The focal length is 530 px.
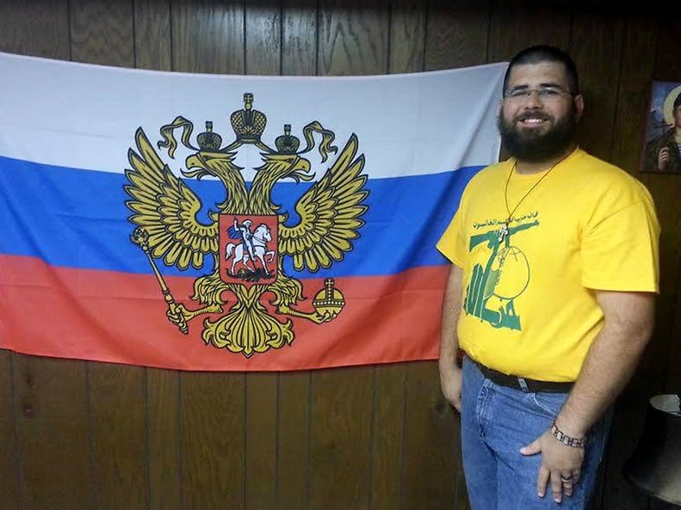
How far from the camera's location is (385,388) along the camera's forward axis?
168cm

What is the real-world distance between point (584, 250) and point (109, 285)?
4.22ft

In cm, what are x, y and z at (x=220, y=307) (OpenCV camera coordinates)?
(-36, 16, 158)

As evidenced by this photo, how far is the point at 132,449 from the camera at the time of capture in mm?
1696

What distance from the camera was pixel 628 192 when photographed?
1.07 metres

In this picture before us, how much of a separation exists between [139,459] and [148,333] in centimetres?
44

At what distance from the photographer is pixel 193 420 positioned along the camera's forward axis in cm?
168

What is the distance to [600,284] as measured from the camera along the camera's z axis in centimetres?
104

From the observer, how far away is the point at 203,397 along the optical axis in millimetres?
1665

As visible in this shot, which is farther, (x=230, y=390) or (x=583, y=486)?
(x=230, y=390)

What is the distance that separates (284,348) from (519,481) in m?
0.75

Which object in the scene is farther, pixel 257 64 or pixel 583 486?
pixel 257 64

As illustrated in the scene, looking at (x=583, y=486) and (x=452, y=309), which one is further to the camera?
(x=452, y=309)

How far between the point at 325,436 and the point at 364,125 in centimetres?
98

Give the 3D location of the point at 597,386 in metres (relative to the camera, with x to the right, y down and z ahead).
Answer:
(0.52, 0.27, 1.06)

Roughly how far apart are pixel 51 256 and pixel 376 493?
125 centimetres

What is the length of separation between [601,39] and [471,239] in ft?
2.49

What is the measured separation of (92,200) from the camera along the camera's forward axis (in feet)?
5.01

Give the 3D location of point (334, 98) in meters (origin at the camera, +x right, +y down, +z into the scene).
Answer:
(-0.02, -0.44, 1.49)

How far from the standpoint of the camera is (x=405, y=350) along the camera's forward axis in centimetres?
163

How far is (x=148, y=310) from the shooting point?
158 cm
